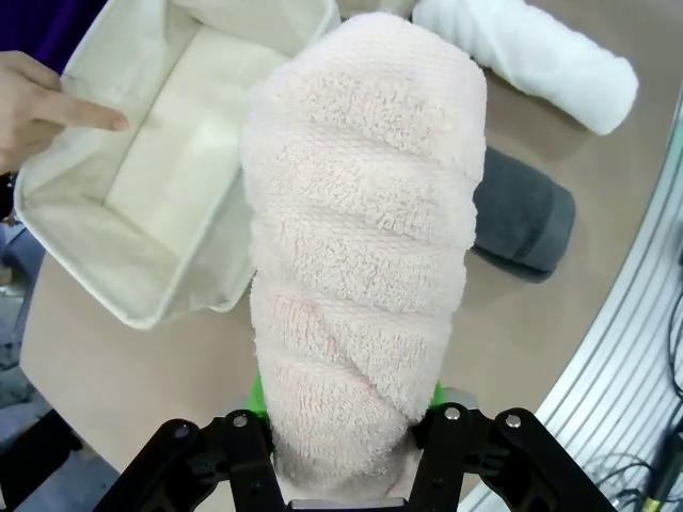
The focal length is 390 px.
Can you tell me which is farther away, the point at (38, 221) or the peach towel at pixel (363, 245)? The point at (38, 221) is more distant.
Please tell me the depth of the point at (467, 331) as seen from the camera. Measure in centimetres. Approximately 34.4 centimetres.
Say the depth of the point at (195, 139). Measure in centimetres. 37.4 centimetres from the camera.
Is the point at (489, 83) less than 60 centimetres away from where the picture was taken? yes
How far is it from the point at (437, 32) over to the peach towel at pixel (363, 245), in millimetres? 308 millimetres
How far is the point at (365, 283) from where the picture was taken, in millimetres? Somewhere near 87 millimetres.
